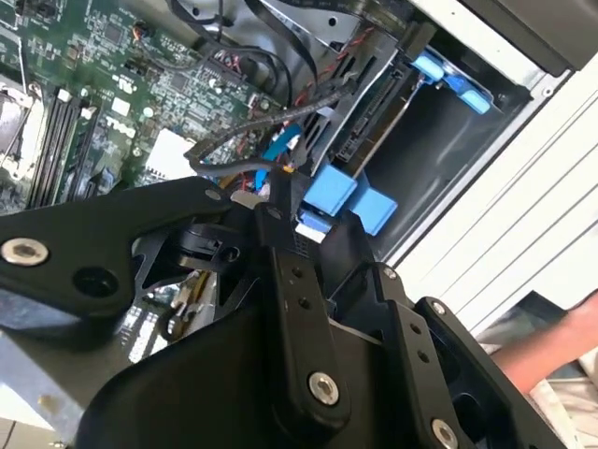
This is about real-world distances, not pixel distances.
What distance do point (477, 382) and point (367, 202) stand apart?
0.14 metres

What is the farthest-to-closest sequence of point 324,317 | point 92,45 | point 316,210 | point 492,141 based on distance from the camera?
point 92,45 > point 316,210 > point 492,141 > point 324,317

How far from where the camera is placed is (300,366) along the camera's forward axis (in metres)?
0.07

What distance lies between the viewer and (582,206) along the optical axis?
0.40 meters

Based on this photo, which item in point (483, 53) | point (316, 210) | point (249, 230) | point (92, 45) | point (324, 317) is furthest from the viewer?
point (92, 45)

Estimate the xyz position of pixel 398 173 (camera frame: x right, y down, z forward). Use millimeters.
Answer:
(74, -36, 272)

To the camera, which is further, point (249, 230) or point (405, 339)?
point (249, 230)

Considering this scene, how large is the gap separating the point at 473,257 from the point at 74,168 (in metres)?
0.43

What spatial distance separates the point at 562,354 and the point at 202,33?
0.74 m

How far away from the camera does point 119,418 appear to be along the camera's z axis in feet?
0.17

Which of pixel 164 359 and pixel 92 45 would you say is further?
pixel 92 45

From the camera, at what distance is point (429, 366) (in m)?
0.09

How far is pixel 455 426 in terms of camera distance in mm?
72

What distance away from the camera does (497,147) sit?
7.55 inches

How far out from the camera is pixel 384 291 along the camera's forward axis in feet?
0.36

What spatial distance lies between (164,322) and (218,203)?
13.49 inches

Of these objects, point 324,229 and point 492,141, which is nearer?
point 492,141

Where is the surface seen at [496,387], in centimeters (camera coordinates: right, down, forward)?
(4.9, 4.1, 9.1)

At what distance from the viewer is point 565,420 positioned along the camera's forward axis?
651mm

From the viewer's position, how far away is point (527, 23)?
157mm

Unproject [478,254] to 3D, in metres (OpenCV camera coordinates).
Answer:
(0.212, 0.037, 0.431)

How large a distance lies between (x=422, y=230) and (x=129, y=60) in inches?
10.59

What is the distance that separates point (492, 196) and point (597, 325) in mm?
423
